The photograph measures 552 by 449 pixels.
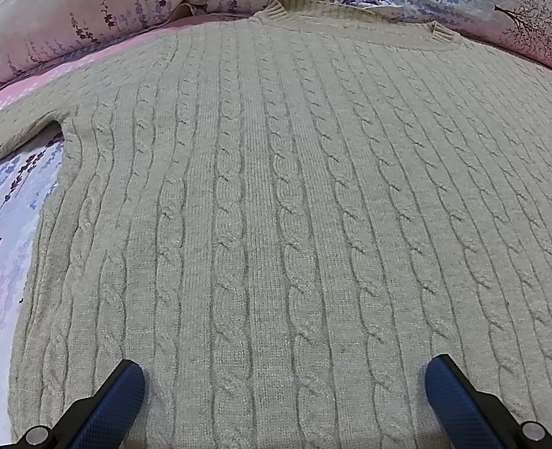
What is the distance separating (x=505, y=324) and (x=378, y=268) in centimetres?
5.9

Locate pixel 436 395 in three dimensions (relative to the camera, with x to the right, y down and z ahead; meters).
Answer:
(0.051, 0.053, 0.088)

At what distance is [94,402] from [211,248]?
75 millimetres

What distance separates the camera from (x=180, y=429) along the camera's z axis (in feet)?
0.299

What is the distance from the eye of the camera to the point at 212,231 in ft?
0.454

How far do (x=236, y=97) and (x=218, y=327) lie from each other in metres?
0.149

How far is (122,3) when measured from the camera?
0.944ft

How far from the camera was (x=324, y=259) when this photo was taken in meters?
0.128

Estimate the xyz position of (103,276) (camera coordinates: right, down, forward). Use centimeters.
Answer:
(-7.2, 2.0, 12.7)

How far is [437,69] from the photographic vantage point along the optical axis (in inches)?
9.63

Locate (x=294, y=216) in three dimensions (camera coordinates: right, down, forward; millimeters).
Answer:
(8, -3, 141)

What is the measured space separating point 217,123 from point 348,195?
8.6cm

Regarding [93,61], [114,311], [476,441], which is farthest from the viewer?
[93,61]

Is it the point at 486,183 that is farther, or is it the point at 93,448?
the point at 486,183

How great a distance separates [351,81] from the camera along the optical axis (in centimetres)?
22.1

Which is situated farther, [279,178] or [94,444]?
[279,178]

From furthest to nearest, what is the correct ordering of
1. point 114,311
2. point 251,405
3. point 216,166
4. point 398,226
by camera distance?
point 216,166 → point 398,226 → point 114,311 → point 251,405

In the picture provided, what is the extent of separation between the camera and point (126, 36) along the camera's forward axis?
339 millimetres

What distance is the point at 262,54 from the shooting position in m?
0.253

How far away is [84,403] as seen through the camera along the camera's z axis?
7.2 cm

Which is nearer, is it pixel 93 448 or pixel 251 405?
pixel 93 448

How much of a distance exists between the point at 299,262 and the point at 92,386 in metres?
0.092

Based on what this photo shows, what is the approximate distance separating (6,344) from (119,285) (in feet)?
0.234
